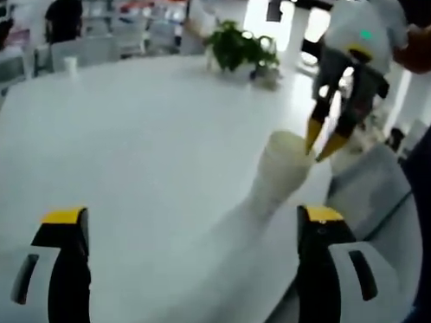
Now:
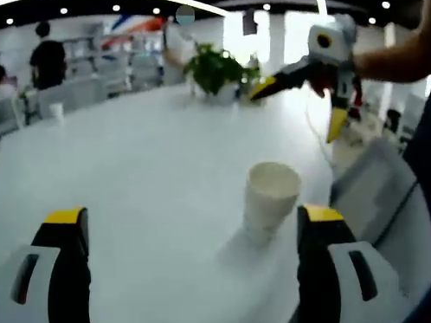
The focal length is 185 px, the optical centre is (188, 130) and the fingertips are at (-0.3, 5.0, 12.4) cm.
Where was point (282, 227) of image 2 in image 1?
[280, 210]
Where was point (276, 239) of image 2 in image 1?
[274, 221]
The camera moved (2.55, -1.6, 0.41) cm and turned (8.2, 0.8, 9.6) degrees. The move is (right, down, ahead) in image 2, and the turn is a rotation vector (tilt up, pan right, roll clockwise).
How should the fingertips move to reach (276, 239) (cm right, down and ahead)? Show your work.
Same point in image 1: (274, 221)
Lens distortion: large, but it mostly cancels out here
Without the rotation = (274, 221) rotated by (-8.2, -0.8, -9.6) degrees = (295, 238)
Shift in x = 295 - 276 = 19 px
Pixels from centre = 295 - 188 = 107 px
Depth = (focal length * move right - pixels from centre * move ahead) / shift = (185 * 2.55 - 107 * 0.41) / 19 = (471.75 - 43.87) / 19 = 427.88 / 19 = 22.5 cm
Right of the camera ≈ 13.6 cm
Down from the camera ≈ 16.7 cm
From the fingertips = (right, down, depth) - fingertips = (13.6, 16.7, 22.5) - (-0.3, 5.0, 12.4) = (13.9, 11.7, 10.1) cm
Between the fingers? no
